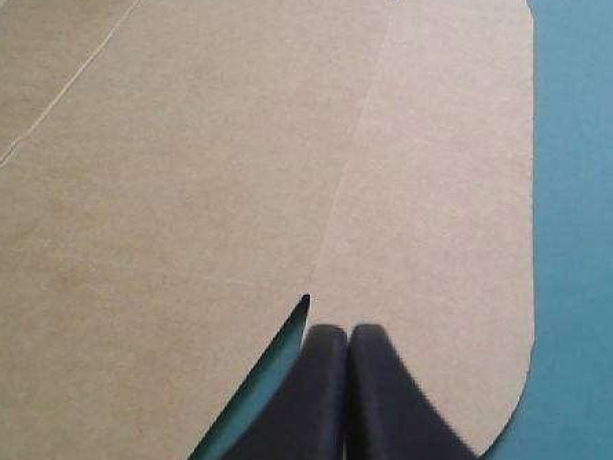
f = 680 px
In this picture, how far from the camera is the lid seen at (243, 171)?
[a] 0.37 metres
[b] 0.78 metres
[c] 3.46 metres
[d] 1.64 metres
[a] 0.37 metres
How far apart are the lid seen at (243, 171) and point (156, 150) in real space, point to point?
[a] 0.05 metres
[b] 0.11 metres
[a] 0.05 metres
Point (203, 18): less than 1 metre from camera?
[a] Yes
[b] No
[a] Yes
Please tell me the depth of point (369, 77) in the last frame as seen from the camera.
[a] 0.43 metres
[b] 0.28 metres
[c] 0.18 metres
[a] 0.43 metres
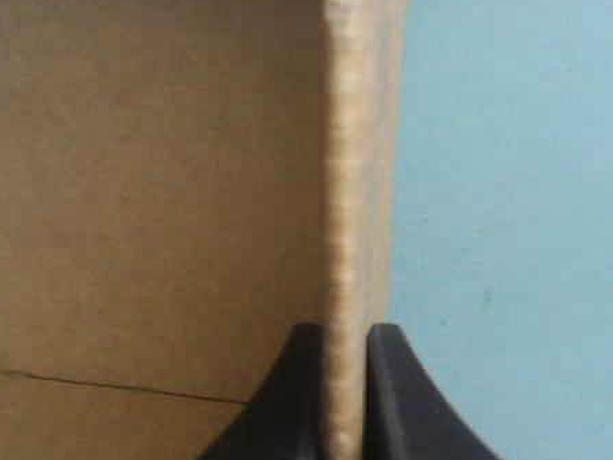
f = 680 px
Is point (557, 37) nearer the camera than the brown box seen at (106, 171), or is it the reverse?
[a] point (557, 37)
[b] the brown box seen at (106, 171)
[b] the brown box seen at (106, 171)
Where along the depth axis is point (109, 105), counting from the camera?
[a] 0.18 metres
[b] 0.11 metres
[a] 0.18 metres
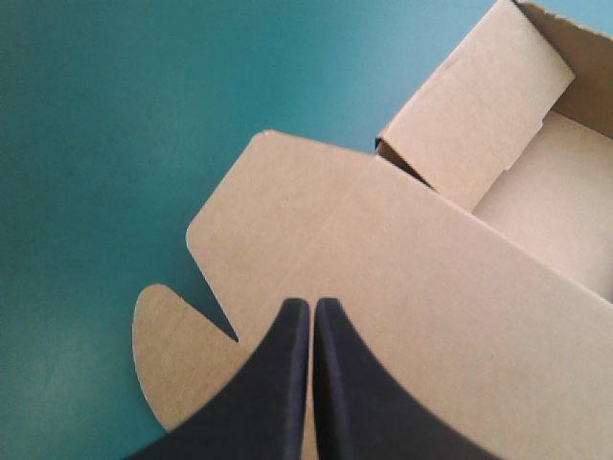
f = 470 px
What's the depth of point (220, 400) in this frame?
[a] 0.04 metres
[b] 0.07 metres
[b] 0.07 metres
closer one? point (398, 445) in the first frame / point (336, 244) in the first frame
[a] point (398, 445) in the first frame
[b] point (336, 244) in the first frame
[a] point (398, 445) in the first frame
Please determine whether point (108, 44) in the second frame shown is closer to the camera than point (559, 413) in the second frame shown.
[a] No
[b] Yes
[b] Yes
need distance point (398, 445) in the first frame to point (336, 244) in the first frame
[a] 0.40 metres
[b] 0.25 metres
[b] 0.25 metres
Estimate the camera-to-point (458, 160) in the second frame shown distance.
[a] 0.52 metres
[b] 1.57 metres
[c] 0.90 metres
[a] 0.52 metres
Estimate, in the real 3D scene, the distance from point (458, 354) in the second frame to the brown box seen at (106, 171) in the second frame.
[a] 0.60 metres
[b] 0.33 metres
[b] 0.33 metres
